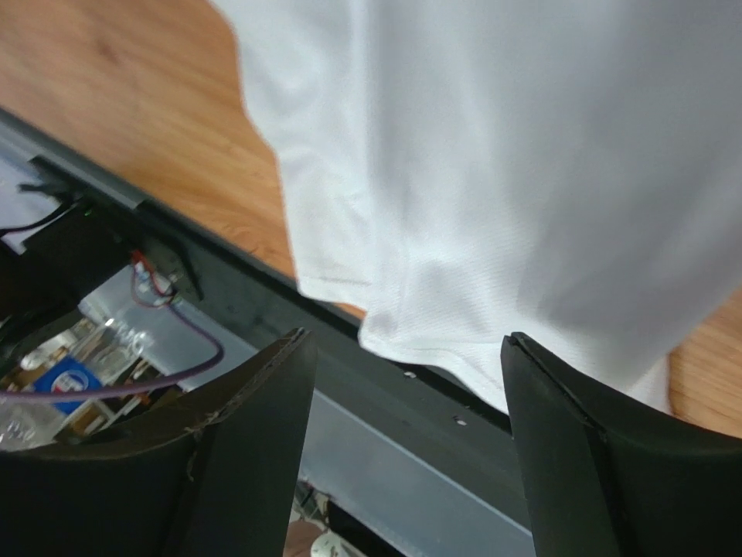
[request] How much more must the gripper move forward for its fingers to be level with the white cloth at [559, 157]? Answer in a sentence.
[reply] It's 3.1cm.
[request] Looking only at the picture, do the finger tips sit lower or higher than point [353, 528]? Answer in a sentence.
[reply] The finger tips are higher in the picture.
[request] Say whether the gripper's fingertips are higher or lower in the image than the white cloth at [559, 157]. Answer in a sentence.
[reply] The gripper's fingertips are lower in the image.
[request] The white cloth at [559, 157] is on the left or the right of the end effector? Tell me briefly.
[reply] My answer: right.
